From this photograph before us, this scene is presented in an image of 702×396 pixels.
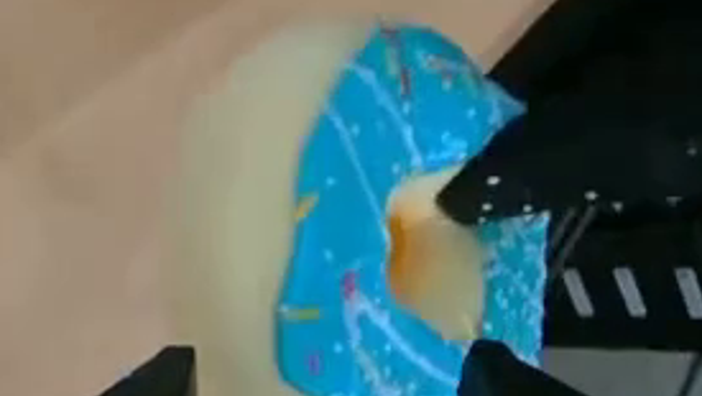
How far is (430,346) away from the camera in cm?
12.8

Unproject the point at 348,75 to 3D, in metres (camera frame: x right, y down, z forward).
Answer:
(-0.001, -0.018, 0.124)

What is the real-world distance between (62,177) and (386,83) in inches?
6.00

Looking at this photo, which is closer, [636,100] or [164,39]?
[636,100]

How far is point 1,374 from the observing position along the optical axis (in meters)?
0.23

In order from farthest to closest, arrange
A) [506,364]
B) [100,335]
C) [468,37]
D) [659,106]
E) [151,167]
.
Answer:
[468,37], [151,167], [100,335], [659,106], [506,364]

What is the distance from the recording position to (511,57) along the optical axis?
149 millimetres

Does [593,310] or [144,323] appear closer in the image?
[144,323]

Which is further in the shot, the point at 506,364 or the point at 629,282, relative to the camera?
the point at 629,282

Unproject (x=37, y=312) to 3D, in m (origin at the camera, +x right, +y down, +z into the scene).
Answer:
(-0.094, 0.034, 0.236)

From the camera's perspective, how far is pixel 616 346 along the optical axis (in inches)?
28.59

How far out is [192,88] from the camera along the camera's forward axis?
291 millimetres

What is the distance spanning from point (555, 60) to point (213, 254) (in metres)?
0.07

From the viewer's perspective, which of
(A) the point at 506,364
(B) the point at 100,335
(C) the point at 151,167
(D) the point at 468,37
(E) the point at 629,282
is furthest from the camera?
(E) the point at 629,282

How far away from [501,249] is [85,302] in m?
0.15

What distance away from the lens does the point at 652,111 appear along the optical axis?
0.13 metres

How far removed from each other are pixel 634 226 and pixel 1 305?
535 mm

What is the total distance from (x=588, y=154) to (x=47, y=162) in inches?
6.56

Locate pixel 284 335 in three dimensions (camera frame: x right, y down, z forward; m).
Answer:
(-0.009, 0.019, 0.111)

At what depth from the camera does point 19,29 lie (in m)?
0.24

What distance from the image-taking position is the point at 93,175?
0.838ft

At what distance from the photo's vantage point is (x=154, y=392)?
0.08 m

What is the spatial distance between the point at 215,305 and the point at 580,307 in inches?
25.63
